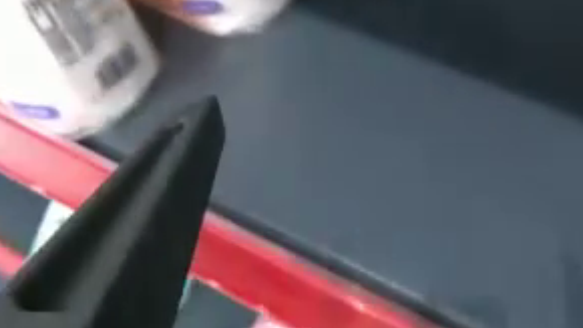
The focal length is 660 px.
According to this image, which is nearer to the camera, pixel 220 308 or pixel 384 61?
pixel 384 61

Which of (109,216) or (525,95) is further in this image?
(525,95)

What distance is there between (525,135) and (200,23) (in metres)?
0.200

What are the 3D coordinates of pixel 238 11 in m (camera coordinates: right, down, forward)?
(-0.029, -0.087, 0.386)

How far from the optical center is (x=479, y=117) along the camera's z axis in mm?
315

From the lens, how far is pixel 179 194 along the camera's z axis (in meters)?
0.114

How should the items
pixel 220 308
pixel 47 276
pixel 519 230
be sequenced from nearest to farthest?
pixel 47 276 → pixel 519 230 → pixel 220 308

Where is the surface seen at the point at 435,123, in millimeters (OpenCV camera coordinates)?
(71, -19, 318)

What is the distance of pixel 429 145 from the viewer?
0.311 metres

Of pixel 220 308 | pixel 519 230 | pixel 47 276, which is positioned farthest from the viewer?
pixel 220 308

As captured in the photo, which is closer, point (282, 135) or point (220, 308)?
point (282, 135)

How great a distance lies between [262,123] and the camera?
34.0 cm

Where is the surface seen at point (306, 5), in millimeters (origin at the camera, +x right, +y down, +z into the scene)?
(10, -92, 387)

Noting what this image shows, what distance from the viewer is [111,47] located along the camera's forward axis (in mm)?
345

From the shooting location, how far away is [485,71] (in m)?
0.331

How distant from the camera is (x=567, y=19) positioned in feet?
1.126

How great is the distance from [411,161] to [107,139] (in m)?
0.163

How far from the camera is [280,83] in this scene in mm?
355

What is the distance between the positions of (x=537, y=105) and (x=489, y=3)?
0.256 ft

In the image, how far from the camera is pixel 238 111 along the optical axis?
34.9cm

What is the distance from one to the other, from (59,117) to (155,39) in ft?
0.244

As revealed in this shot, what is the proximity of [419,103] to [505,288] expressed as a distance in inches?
4.19

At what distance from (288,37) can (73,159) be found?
0.130 meters
